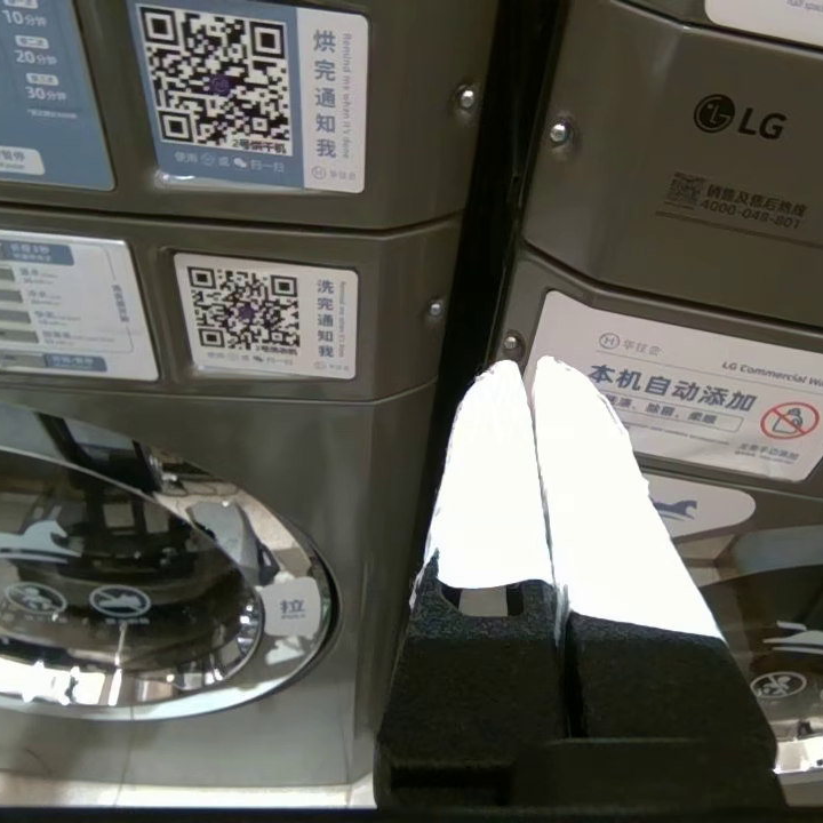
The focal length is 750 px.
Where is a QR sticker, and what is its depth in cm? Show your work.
Pixel: (268, 314)
Edges: (183, 315), (357, 318)
Apparent span = sqrt((357 - 183)^2 + (318 - 315)^2) = 174 px
Physical span: about 10.2 cm
Depth = focal length * physical span / apparent span = 750 * 10.2 / 174 = 44.0 cm
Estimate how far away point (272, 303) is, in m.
0.43
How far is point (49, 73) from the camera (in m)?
0.32
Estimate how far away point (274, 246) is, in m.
0.40
